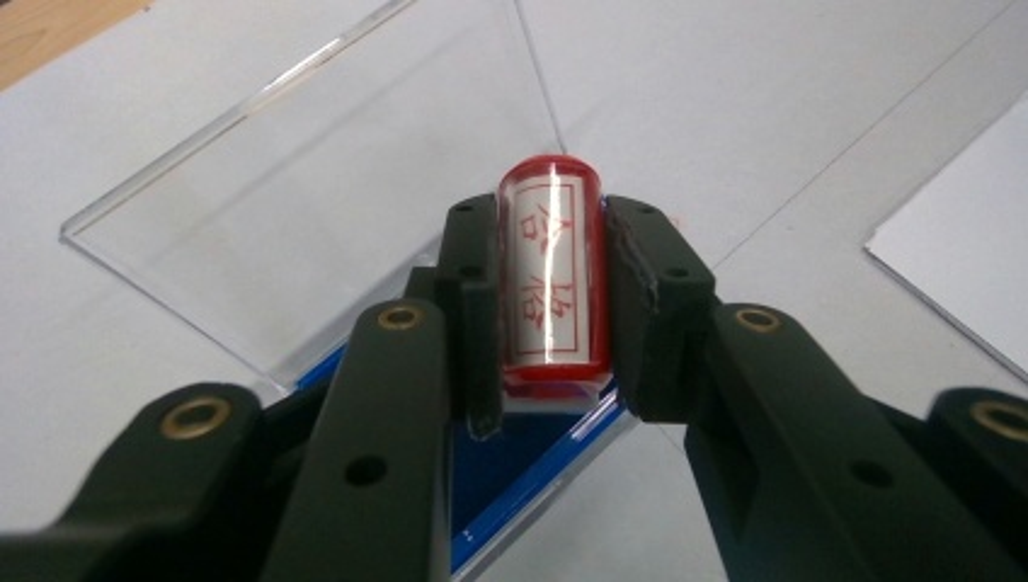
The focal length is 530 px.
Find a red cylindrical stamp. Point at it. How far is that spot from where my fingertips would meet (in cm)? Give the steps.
Where the fingertips would meet: pixel (537, 268), depth ≈ 10.8 cm
Red cylindrical stamp: pixel (551, 204), depth ≈ 10.5 cm
Forward = object depth − fingertip depth = 10.5 − 10.8 = -0.3 cm
Right of the fingertips ≈ 0.3 cm
Down from the fingertips ≈ -1.2 cm
Distance = √(forward² + right² + down²) = √((-0.3)² + 0.3² + (-1.2)²) = 1.3 cm
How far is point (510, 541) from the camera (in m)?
0.176
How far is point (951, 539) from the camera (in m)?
0.047
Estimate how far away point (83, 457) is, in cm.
19.5
